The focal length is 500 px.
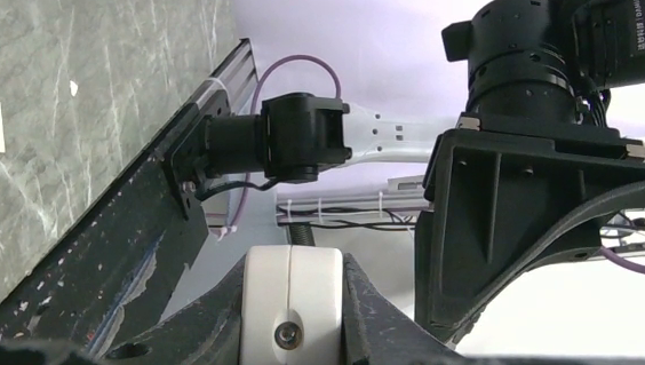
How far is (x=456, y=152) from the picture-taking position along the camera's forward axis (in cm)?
22.4

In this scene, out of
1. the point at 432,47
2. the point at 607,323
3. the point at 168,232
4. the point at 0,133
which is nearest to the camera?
the point at 0,133

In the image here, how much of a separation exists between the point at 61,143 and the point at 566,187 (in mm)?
289

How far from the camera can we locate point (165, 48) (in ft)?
1.549

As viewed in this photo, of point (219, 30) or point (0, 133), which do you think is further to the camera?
point (219, 30)

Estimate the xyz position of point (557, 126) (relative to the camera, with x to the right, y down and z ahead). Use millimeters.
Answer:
(110, -26, 231)

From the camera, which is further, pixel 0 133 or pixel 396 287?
pixel 396 287

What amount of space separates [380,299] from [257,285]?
2.6cm

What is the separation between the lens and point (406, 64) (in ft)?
2.480

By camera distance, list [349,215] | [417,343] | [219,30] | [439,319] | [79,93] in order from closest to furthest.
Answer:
[417,343] → [439,319] → [79,93] → [219,30] → [349,215]

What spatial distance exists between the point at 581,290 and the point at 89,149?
3.213ft

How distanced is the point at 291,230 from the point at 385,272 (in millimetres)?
265

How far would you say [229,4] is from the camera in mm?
693

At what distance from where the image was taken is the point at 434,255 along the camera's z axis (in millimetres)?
212

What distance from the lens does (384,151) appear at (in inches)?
20.52

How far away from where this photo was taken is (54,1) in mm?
314

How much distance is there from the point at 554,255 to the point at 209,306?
21.5 cm

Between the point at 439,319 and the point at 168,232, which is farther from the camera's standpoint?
the point at 168,232

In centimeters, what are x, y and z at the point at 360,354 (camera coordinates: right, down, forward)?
(0.6, 2.6, 7.2)

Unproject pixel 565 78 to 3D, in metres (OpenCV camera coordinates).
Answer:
(0.132, -0.056, 0.268)

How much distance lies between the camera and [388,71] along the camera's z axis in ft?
2.507

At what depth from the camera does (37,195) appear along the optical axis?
0.284 m

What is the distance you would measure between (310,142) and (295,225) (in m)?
0.520
